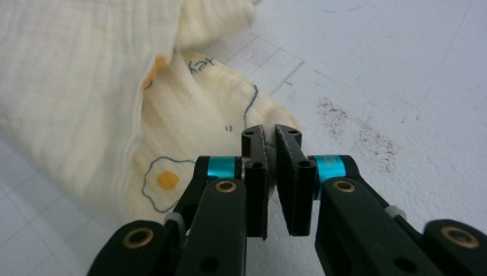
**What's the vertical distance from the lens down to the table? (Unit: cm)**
11.4

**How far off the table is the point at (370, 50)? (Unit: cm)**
0.0

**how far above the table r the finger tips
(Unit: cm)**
1.5

